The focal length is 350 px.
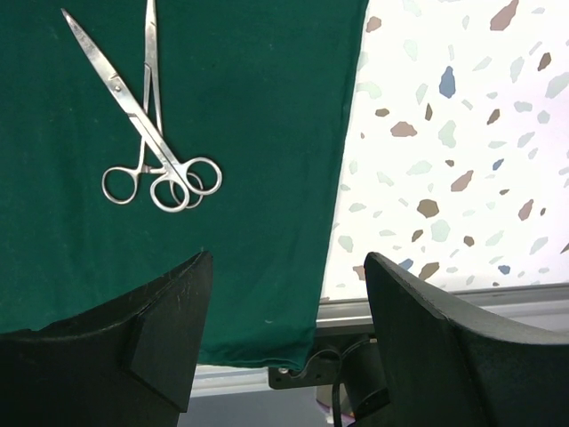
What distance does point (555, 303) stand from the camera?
1.197 feet

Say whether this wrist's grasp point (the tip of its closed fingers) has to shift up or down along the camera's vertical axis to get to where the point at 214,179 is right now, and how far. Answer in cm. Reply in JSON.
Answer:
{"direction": "up", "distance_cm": 4.7}

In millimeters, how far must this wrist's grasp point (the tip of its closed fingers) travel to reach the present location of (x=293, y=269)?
153

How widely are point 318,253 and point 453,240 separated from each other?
12.5cm

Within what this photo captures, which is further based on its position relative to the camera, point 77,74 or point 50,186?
point 50,186

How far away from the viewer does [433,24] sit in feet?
0.761

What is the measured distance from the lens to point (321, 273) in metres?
0.305

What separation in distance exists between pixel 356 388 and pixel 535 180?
0.235 m

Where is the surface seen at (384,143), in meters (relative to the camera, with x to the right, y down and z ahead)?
(0.070, -0.057, 0.265)

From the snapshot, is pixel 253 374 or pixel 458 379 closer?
pixel 458 379

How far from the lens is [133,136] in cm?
23.6

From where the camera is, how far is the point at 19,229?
25.4cm

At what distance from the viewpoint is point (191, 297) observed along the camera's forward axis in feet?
0.384

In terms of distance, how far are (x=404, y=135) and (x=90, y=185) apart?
0.764ft

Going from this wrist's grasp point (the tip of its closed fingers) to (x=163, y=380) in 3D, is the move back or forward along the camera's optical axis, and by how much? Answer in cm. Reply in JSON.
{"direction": "back", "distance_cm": 5.8}

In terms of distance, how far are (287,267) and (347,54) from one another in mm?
169

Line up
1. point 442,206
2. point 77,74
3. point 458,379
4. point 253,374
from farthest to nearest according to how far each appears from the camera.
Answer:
point 253,374
point 442,206
point 77,74
point 458,379

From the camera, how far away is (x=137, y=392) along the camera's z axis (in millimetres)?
77

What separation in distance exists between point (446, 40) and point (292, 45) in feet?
0.351

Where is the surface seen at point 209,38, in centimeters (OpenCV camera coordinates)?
(-5.1, -11.2, 21.6)

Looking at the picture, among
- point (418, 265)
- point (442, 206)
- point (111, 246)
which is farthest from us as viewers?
point (418, 265)

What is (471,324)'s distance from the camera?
0.074m

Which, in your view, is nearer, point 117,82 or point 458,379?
point 458,379

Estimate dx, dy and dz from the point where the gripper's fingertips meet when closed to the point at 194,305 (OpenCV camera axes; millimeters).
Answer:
(-32, 12, -28)

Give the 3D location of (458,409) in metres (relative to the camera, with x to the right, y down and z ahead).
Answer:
(0.034, 0.039, 0.070)

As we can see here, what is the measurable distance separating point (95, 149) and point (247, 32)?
128 millimetres

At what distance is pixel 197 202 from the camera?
262mm
